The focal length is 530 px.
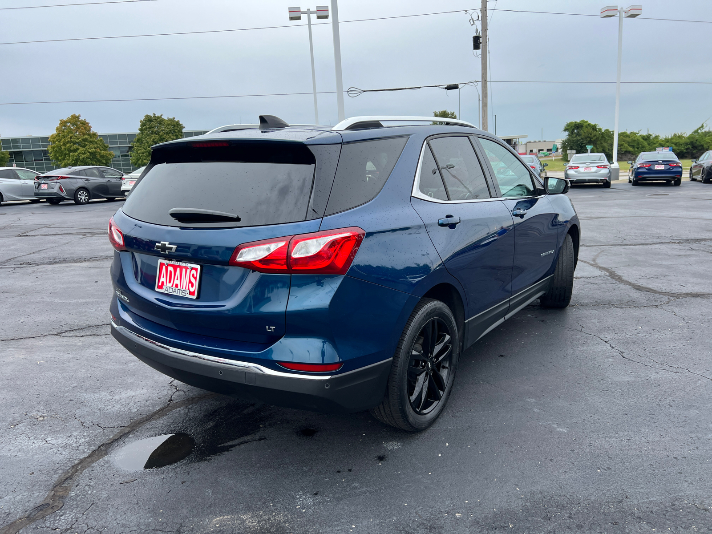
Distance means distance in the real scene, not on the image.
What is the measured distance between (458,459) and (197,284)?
1656 mm

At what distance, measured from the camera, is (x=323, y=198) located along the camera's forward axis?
252 centimetres

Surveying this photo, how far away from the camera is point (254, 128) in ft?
10.4

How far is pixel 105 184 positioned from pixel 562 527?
948 inches

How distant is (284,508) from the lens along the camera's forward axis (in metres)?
2.47

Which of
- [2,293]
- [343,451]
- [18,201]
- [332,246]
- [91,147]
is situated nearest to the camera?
[332,246]

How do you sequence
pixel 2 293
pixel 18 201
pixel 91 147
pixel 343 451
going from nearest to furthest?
1. pixel 343 451
2. pixel 2 293
3. pixel 18 201
4. pixel 91 147

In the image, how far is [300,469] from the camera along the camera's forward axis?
9.17 ft

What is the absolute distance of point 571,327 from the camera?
4.96 m

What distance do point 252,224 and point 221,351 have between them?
25.0 inches

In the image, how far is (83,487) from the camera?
266cm

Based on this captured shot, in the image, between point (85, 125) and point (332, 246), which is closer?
point (332, 246)

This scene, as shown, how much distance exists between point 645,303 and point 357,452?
4181mm

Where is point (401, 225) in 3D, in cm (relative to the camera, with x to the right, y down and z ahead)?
(24, -22, 279)

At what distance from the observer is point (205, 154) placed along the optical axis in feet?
9.48

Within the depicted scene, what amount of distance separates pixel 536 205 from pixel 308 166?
260 cm

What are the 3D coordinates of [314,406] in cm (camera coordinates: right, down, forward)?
(-20, 67, 254)

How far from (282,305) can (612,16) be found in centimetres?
3892

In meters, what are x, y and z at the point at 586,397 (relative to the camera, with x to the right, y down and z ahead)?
(1.53, 0.87, 3.54)

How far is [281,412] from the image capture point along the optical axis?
343 centimetres

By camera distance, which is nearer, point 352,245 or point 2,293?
point 352,245

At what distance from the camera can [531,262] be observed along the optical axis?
438cm
